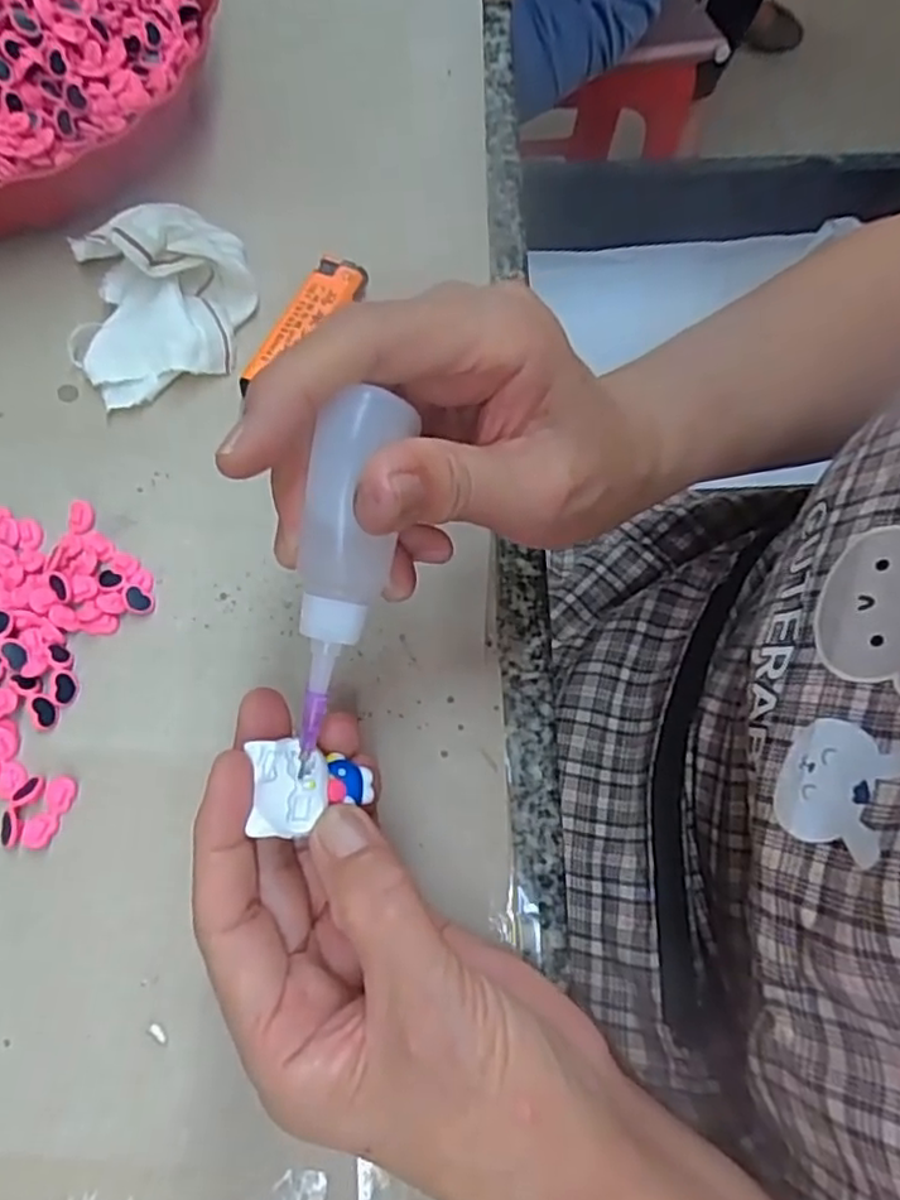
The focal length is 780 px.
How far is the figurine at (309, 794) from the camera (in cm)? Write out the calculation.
Edge pixels: (252, 790), (375, 790)
Real size ~ 3.3 cm
Apparent size = 375 - 252 = 123 px
Depth = focal length * real size / apparent size = 780 * 3.3 / 123 = 20.9 cm
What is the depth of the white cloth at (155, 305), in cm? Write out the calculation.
Edge pixels: (146, 203), (146, 404)
Real size ~ 8.5 cm
Apparent size = 404 - 203 = 201 px
Depth = focal length * real size / apparent size = 780 * 8.5 / 201 = 33.0 cm
